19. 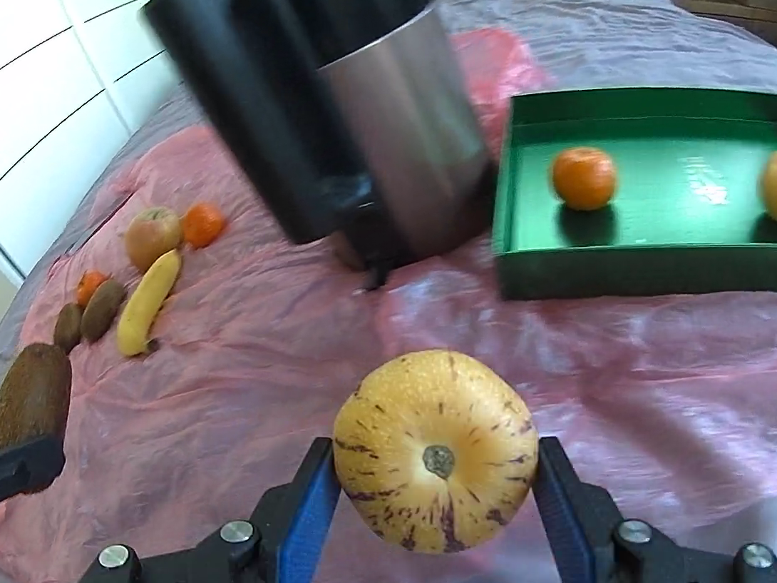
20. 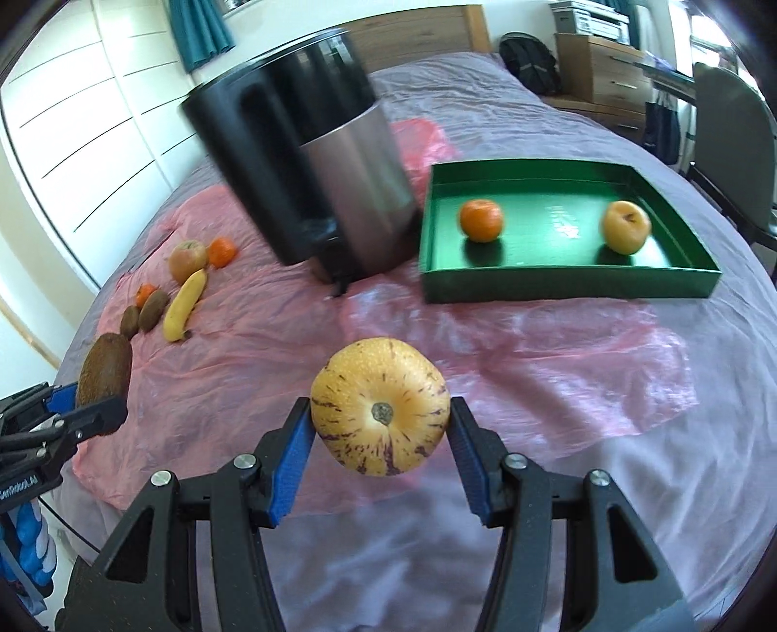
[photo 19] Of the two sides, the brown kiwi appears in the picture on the left.
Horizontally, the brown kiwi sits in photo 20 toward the left.
